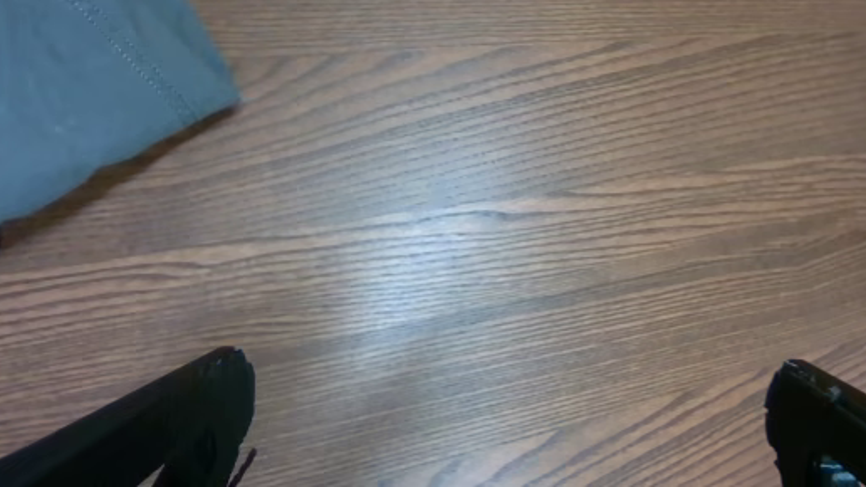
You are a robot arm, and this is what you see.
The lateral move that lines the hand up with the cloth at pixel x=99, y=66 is 22 centimetres to the left.
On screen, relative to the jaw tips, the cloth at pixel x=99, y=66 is higher.
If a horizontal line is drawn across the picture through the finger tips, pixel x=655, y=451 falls below it.
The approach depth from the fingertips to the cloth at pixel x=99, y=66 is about 21 centimetres.
